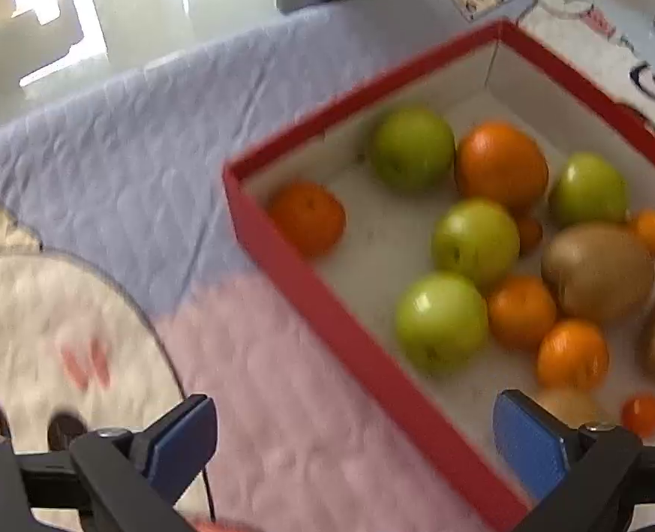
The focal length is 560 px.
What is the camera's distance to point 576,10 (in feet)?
1.35

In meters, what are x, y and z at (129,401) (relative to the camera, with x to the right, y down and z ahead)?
(-0.103, 0.069, 0.272)

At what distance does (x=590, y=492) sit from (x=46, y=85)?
47.2 centimetres

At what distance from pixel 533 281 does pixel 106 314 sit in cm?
23.1

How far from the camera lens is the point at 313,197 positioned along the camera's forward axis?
294mm

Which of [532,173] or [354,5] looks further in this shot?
[354,5]

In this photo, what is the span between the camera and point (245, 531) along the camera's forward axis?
242mm

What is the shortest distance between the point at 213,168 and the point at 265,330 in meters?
0.11

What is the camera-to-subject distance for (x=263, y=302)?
30.0 centimetres

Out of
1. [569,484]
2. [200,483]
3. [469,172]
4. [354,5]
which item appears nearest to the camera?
[569,484]

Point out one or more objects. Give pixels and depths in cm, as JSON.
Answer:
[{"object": "red box", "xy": [353, 335], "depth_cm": 23.9}, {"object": "cartoon-pig quilt", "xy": [52, 207], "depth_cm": 32.5}]

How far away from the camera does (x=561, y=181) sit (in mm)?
300

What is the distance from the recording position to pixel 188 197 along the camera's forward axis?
33.0cm

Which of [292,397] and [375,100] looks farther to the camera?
[375,100]

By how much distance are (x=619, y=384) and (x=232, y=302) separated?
0.22 meters

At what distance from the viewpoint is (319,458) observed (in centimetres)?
26.1

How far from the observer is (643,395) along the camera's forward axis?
0.848ft

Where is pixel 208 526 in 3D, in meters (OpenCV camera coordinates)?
(-0.058, 0.124, 0.243)
